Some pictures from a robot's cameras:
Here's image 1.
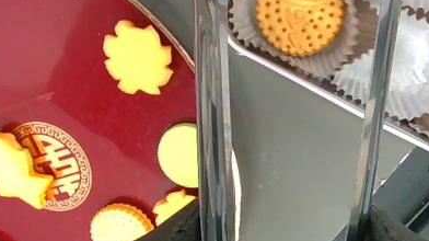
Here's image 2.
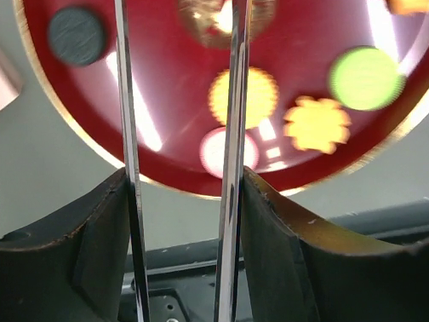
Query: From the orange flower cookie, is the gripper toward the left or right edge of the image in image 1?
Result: right
